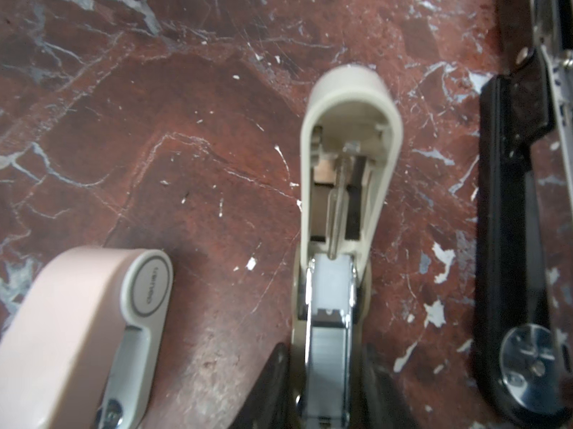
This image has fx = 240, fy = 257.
Q1. How far off is the stapler at pixel 564,346 from the hand's fingertips?
A1. about 8.2 cm

